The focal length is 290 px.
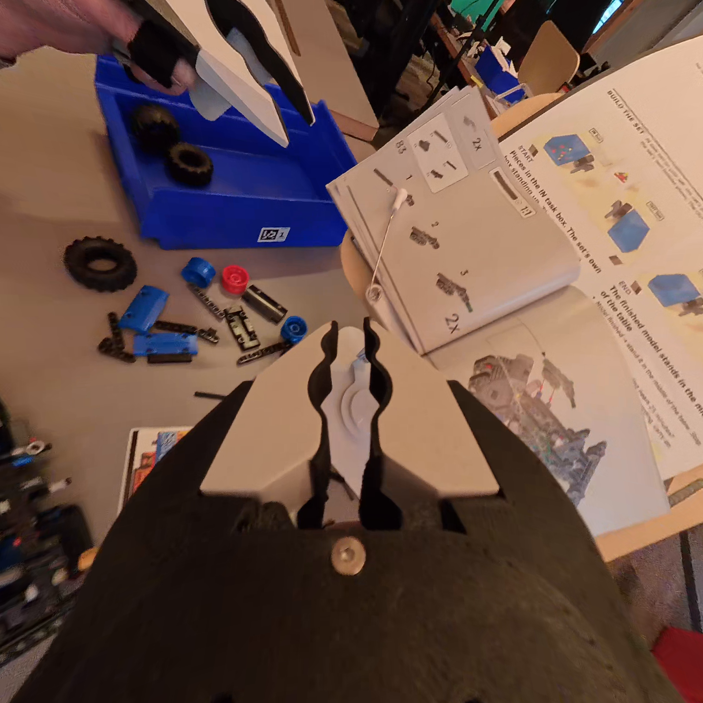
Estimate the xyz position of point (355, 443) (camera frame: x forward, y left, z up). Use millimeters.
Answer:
(372, -5, -116)

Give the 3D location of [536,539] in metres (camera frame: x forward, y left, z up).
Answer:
(0.056, -0.035, -0.035)

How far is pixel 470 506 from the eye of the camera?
6.1cm

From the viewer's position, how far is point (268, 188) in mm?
477

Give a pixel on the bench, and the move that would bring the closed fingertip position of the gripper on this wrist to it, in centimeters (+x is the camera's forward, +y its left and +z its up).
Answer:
[57, 380], offset (11.0, 26.2, -4.1)

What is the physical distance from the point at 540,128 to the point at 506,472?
0.290 meters

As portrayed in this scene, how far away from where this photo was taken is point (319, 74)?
64.4 cm

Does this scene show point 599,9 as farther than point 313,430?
Yes

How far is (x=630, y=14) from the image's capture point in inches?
191.85

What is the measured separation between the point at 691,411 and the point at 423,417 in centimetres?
25.8

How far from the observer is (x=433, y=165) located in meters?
0.246

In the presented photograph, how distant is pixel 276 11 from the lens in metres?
0.671

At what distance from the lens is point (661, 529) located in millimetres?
217

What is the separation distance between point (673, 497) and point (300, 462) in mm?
298

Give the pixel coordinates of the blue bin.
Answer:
(235,197)

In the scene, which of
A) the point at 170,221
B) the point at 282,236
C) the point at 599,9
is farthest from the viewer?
the point at 599,9

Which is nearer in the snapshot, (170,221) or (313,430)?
(313,430)

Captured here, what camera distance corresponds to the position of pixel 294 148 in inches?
20.04

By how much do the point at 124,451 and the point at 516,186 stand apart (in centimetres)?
40.0
